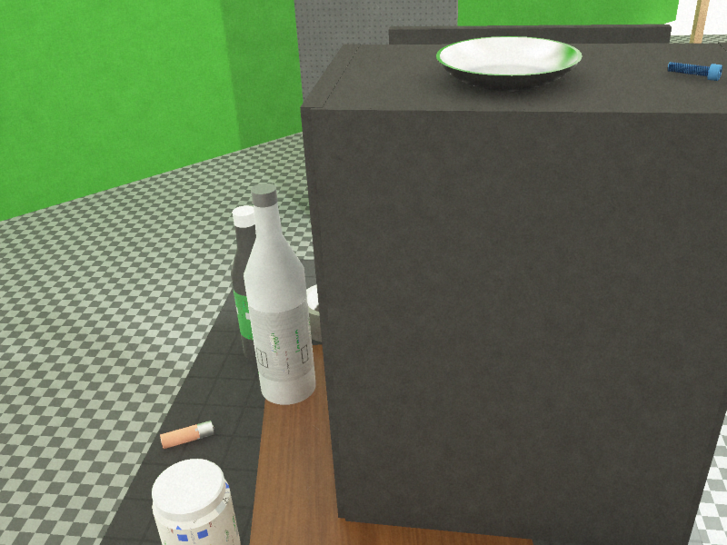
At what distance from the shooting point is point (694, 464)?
68.9 centimetres

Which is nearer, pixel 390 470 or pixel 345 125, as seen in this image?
pixel 345 125

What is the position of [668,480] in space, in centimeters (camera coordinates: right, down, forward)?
(29.5, 20.2, 70.5)

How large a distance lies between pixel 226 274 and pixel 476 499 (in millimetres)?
1788

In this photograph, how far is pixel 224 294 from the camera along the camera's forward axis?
7.652ft

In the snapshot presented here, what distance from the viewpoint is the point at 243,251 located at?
3.207ft

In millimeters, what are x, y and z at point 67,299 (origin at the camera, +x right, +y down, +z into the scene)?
(-955, 87, 2351)

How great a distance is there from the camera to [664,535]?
74.5 centimetres

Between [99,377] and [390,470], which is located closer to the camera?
[390,470]

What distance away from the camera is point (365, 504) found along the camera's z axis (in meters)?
0.791

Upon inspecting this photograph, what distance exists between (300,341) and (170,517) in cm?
31.2

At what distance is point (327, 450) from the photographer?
0.902m

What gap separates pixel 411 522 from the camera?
0.795 meters

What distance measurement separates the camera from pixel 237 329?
3.716ft

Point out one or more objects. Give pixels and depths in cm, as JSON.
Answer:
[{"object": "battery", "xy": [187, 434], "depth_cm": 91.7}, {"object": "bolt", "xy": [696, 70], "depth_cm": 58.1}, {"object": "jar", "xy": [194, 505], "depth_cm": 67.4}, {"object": "bowl", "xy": [508, 62], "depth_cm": 62.8}]

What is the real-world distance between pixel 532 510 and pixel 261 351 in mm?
388

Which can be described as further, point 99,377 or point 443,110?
point 99,377

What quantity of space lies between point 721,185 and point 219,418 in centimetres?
67.2
